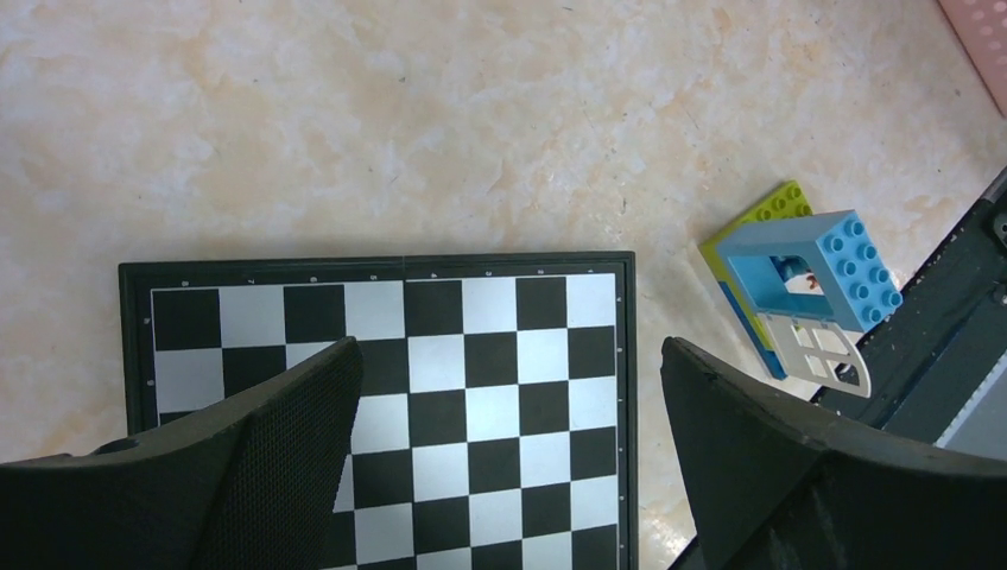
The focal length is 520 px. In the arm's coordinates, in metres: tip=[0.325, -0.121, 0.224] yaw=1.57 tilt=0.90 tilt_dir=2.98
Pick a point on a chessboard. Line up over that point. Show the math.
Chessboard: at (487, 483)
Going straight down, the gripper lands at: (455, 320)
Gap right in the image ≈ 0.022 m
Gap up in the image ≈ -0.109 m
Image right, in the arm's axes = (cos(yaw), sin(yaw)) = (cos(1.57), sin(1.57)) = (0.001, 1.000)
Image up, in the arm's axes = (-sin(yaw), cos(yaw)) = (-1.000, 0.001)
Move = gap right * image right + gap up * image up = 0.022 * (0.001, 1.000) + (-0.109) * (-1.000, 0.001) = (0.109, 0.022) m
Goal = tip + move = (0.325, -0.121) + (0.109, 0.022) = (0.434, -0.099) m
Length of the move = sqrt(0.109^2 + 0.022^2) = 0.111 m
Lined up before the move (within 0.02 m)? 0.111 >= 0.02, so no
